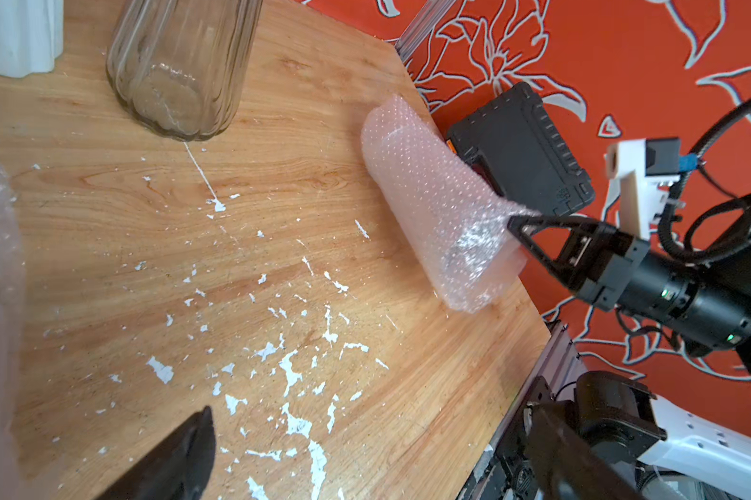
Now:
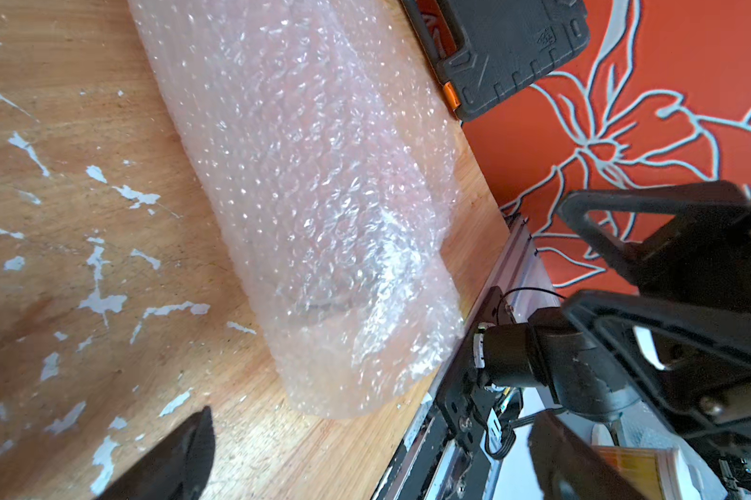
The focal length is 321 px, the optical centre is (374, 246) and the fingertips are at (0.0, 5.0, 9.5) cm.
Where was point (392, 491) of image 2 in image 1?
out of view
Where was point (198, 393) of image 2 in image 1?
[365, 394]
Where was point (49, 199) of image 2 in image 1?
[313, 285]
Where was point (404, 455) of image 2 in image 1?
[474, 484]
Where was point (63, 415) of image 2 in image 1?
[318, 386]
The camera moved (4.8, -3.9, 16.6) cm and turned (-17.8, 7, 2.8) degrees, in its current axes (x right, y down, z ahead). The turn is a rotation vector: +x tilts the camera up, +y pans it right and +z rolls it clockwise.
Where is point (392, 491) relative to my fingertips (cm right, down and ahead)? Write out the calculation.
In image 1: out of view, so can't triangulate
Estimated depth ≈ 24.3 cm
Right of the camera ≈ 1.3 cm
Down from the camera ≈ 17.4 cm
From the fingertips = (right, down, depth) - fingertips = (1.3, 17.4, 24.3) - (0.0, 5.0, 9.5) = (1.3, 12.4, 14.8) cm
Between the fingers? no
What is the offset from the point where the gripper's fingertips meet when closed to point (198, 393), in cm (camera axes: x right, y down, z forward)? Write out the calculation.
In image 1: (365, 394)
Lens distortion: small
Corrected for the turn = (365, 394) rotated by (17.8, -7, -2.8) degrees = (332, 287)
Parallax in x = 332 - 198 = 134 px
Pixels from centre = 332 - 374 = -42 px
Depth = (focal length · move right - pixels from centre · move ahead) / parallax = (321 · 4.8 - (-42) · 16.6) / 134 = (1540.8 - (-697.2)) / 134 = 2238 / 134 = 16.7 cm
Right of the camera ≈ -9.2 cm
Down from the camera ≈ 7.2 cm
From the fingertips = (right, down, depth) - fingertips = (-9.2, 7.2, 16.7) - (0.0, 5.0, 9.5) = (-9.2, 2.2, 7.2) cm
Between the fingers? no
